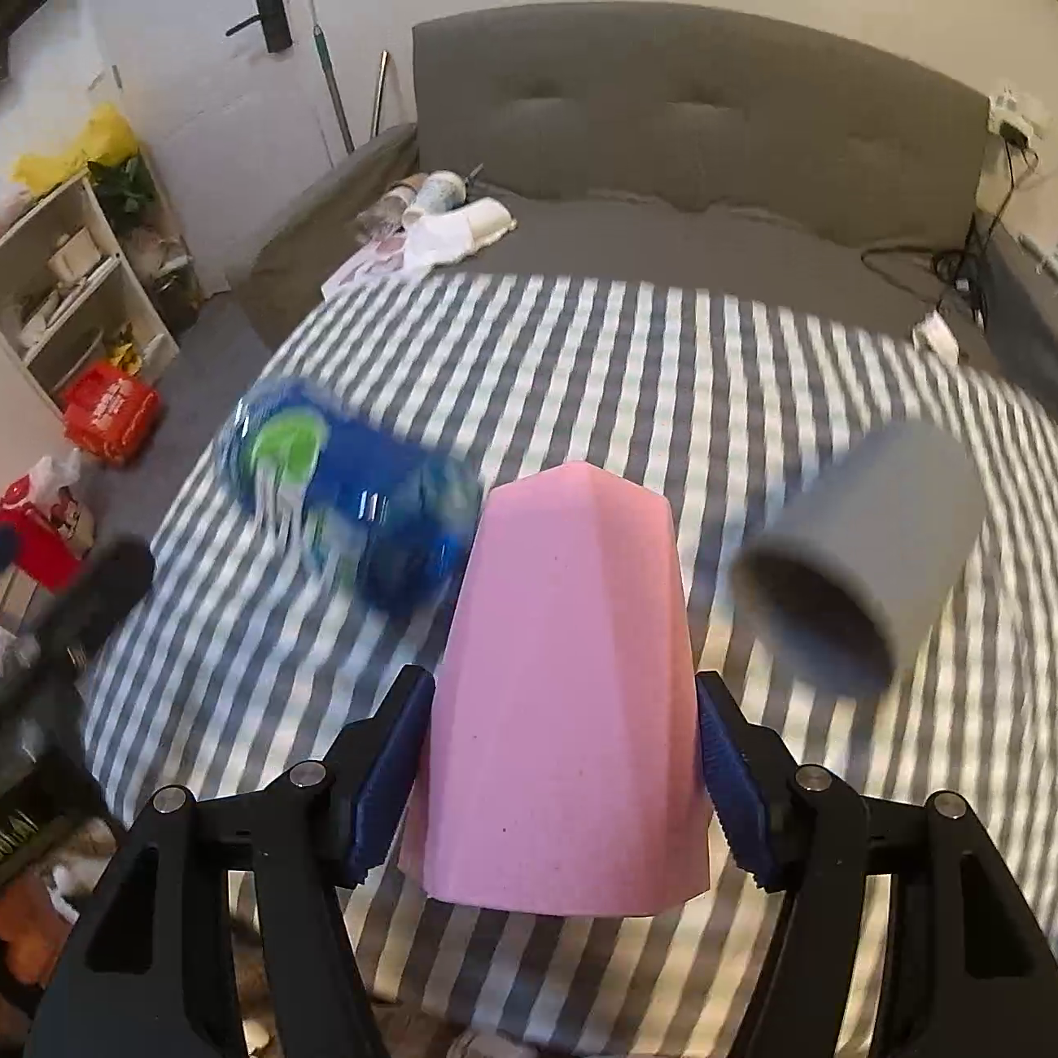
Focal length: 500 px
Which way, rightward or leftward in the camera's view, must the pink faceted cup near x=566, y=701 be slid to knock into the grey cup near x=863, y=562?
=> rightward
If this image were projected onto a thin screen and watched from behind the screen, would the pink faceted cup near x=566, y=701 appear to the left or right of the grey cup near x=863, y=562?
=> right
